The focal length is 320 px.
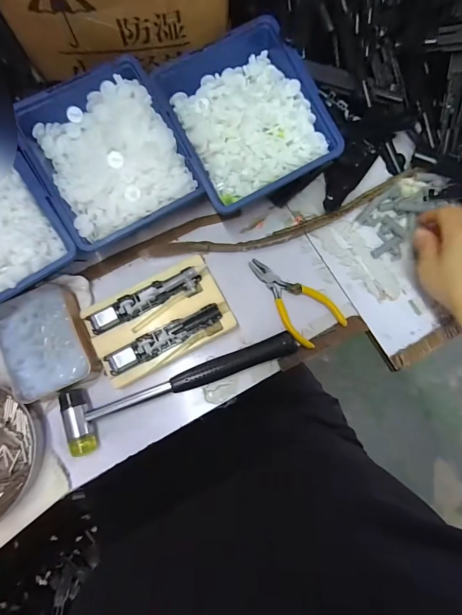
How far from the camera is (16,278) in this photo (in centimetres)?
29.4

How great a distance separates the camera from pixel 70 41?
1.067 feet

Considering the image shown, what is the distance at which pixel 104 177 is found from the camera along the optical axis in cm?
31.1

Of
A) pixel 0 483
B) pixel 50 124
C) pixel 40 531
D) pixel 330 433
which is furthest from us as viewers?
pixel 40 531

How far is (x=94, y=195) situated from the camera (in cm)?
30.8

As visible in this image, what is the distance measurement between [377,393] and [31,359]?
3.238 ft

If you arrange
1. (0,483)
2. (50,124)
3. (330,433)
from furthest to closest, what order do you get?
(330,433) > (50,124) > (0,483)

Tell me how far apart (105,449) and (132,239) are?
22.5 centimetres

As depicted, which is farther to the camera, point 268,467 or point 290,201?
point 268,467

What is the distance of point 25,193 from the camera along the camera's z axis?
313 millimetres

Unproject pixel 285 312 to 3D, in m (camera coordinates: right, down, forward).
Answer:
(0.059, 0.006, 0.343)

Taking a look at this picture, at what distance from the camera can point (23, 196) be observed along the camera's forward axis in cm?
31.4

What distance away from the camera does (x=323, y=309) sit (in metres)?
0.34

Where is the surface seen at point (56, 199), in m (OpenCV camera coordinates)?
(-0.168, -0.105, 0.309)

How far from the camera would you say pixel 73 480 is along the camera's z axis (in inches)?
12.07

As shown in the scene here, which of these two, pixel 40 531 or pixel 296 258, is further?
pixel 40 531

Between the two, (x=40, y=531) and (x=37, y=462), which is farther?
(x=40, y=531)

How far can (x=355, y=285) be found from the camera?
0.35 m

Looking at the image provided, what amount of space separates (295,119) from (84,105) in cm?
22.0

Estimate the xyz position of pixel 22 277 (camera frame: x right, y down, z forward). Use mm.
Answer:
(-195, -28, 298)

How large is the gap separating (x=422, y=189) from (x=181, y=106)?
0.28 m

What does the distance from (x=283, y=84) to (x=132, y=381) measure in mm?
344

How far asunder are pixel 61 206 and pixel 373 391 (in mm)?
1011
